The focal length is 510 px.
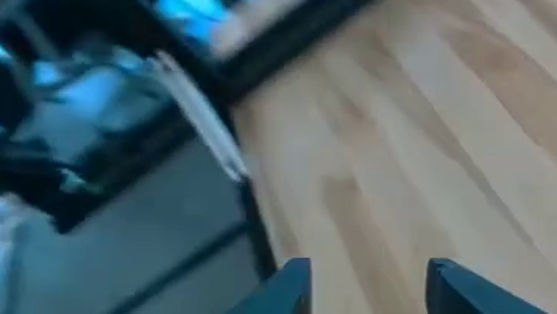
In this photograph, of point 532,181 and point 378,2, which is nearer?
point 532,181

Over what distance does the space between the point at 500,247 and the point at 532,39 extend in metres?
0.188

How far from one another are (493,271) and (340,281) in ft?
0.401

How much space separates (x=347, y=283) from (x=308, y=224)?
76 millimetres

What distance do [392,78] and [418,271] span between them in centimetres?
20.2

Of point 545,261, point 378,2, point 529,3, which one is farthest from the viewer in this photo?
point 378,2

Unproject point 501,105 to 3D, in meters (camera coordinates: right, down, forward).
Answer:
(0.181, -0.042, 0.401)

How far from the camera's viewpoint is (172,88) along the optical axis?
0.553 meters

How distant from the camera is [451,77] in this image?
1.466 ft

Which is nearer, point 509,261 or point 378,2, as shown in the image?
point 509,261

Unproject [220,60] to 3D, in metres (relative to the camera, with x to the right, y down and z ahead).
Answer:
(-0.070, -0.120, 0.662)

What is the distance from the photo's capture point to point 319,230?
445 mm

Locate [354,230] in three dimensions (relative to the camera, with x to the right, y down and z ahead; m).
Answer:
(0.065, 0.061, 0.422)

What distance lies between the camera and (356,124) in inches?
19.21

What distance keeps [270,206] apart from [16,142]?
32.5 cm

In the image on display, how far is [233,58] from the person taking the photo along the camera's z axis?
649 mm

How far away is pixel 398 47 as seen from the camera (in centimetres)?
51.0

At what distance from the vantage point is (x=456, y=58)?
0.456 meters

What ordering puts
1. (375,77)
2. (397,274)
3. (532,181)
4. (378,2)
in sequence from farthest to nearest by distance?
(378,2)
(375,77)
(397,274)
(532,181)

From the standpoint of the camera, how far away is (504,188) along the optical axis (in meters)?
0.360

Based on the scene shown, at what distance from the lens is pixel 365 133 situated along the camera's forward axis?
1.556ft

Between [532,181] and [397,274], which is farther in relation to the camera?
[397,274]

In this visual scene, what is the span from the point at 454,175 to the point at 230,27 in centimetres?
43.3
